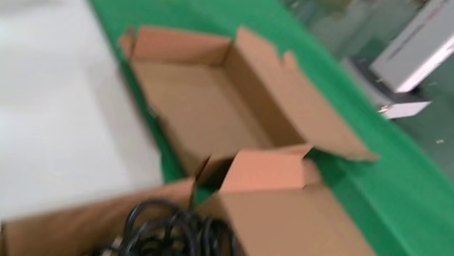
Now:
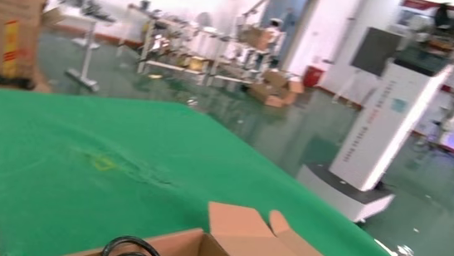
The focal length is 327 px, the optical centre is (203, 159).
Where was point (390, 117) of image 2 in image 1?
[452, 17]
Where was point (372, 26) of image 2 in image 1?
out of view
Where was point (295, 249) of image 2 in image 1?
[295, 79]
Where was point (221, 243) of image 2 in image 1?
[240, 49]
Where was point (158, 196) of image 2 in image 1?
[203, 23]
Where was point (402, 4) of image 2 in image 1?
out of view
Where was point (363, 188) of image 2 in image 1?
[398, 89]
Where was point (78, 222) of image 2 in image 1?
[149, 24]
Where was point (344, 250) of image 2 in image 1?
[334, 90]
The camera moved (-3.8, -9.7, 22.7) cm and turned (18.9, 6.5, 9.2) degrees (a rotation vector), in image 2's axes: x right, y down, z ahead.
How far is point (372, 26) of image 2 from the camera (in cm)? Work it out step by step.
Match in image 1: out of view, so can't triangulate
Depth ≈ 591.5 cm
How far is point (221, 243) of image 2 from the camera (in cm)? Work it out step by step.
Match in image 1: (240, 49)
Lens distortion: small
Corrected for the turn = (240, 49) rotated by (-18.9, -6.5, -9.2) degrees = (193, 159)
Shift in y = 159 - 243 = -84 px
Pixels from centre = 159 - 159 = 0 px
Depth = (focal length * move down - pixels from centre * move ahead) / shift = (327 * (-9.7) - 0 * 22.7) / (-84) = (-3171.9 - 0) / (-84) = -3171.9 / (-84) = 37.8 cm
